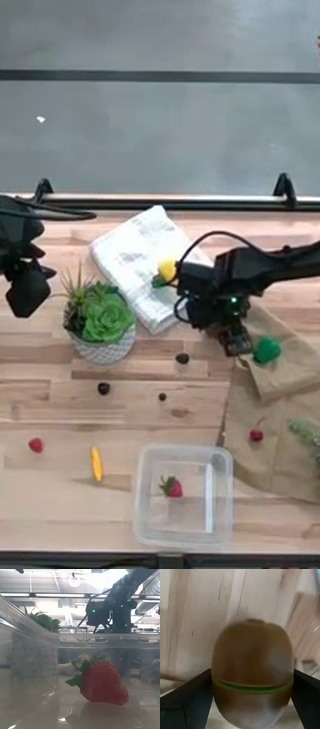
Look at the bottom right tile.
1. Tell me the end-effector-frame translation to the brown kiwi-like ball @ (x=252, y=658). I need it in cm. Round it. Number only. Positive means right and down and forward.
[+0, -3, -3]
